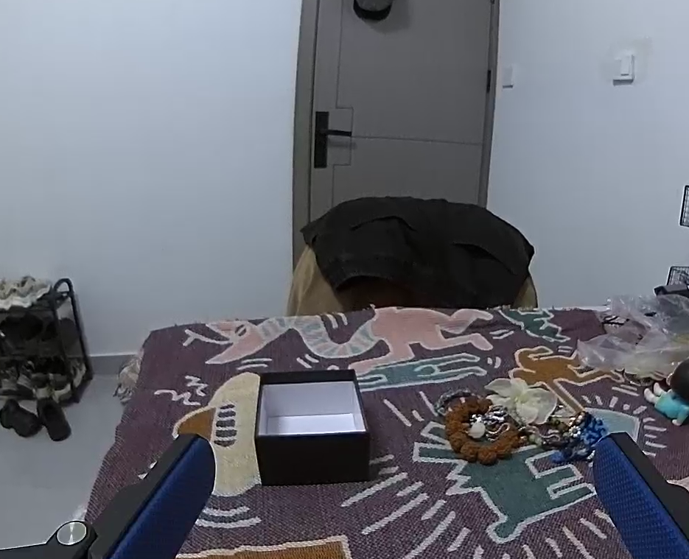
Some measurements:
What depth would a depth sensor at the camera report for the spot at (142, 82)? Reply in plain English.
About 159 centimeters from the camera.
What's the camera's distance to the spot at (270, 173)? Reply in plain English.
I'd say 182 centimeters.
What distance is the spot at (487, 311) from the camera at? Reply in plain English.
Estimated at 74 centimeters.
Camera-to-spot at (88, 402) range? Reply in plain English.
170 centimeters.
Estimate depth: the spot at (639, 85). Reply in plain English.
Approximately 103 centimeters.
Estimate the distance from the camera to the spot at (71, 253). Reply in plain English.
173 centimeters from the camera.
What's the depth of the spot at (39, 252) in this frame? Reply in plain English.
Depth: 169 centimeters.
